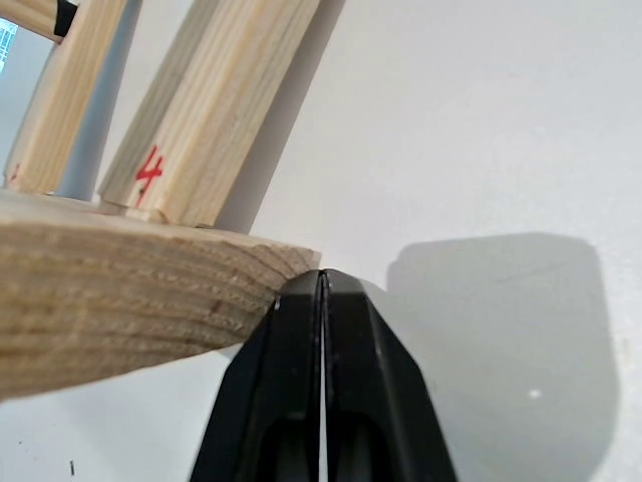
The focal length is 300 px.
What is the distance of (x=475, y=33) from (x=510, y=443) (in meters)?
0.116

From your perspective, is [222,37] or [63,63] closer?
[222,37]

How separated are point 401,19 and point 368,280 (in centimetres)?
9.3

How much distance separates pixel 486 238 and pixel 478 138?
30 mm

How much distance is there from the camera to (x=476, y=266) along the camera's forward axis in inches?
3.28

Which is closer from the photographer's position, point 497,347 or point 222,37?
point 497,347

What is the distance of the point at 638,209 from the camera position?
69mm

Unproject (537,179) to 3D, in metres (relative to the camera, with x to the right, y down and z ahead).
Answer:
(0.057, -0.021, 0.080)

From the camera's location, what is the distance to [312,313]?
0.249 feet

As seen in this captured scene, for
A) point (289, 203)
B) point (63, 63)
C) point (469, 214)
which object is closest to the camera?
point (469, 214)

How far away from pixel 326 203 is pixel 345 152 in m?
0.020

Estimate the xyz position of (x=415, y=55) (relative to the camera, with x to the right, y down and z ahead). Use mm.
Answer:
(32, -68, 102)

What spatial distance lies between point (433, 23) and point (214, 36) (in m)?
0.074

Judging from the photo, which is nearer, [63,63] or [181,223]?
[181,223]

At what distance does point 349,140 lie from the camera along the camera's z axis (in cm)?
10.9

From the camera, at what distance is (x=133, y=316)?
6.4 cm

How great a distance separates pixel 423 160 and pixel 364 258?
1.40 inches

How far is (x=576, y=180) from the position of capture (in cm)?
7.6

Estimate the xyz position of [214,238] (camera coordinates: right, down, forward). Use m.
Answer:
(-0.026, -0.005, 0.074)

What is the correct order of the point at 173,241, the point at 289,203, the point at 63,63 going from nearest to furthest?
1. the point at 173,241
2. the point at 289,203
3. the point at 63,63

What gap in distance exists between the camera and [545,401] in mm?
72

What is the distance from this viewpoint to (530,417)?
73 mm

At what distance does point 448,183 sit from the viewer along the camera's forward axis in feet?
0.296
